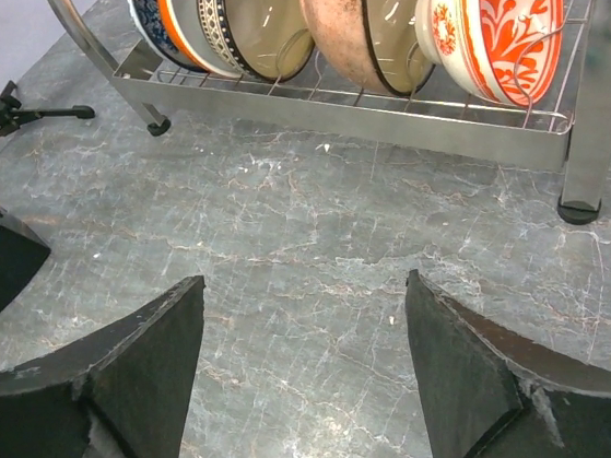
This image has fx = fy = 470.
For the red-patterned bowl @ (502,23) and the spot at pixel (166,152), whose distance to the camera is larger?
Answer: The spot at pixel (166,152)
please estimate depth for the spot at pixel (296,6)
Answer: 15.4 in
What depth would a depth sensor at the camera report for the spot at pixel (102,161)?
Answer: 19.1 in
